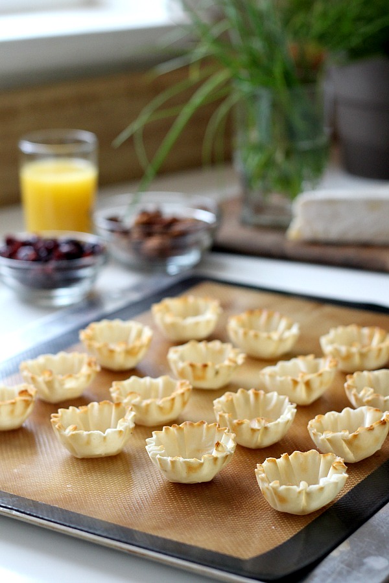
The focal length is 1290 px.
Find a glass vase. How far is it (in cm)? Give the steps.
Position in the image: (279, 150)
Endpoints: (264, 225), (290, 88)
Size in the image = sqrt((290 - 264)**2 + (225 - 88)**2) = 139 px
Physical size ~ 11.7 cm
Distance = focal length * physical size / size in the image = 1290 * 11.7 / 139 = 108.6 cm
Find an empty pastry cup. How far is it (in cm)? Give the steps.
Position in the image: (301, 480)
Endpoints: (259, 486), (347, 475)
Size in the image = sqrt((347 - 259)**2 + (486 - 475)**2) = 89 px
Physical size ~ 4.9 cm
Distance = focal length * physical size / size in the image = 1290 * 4.9 / 89 = 71.0 cm
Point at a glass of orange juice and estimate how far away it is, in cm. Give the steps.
Position in the image: (58, 179)
Endpoints: (56, 229), (60, 129)
Size in the image = sqrt((60 - 56)**2 + (229 - 129)**2) = 100 px
Physical size ~ 8.2 cm
Distance = focal length * physical size / size in the image = 1290 * 8.2 / 100 = 105.8 cm
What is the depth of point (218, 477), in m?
0.737
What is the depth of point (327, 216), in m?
1.038
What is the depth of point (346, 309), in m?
0.933
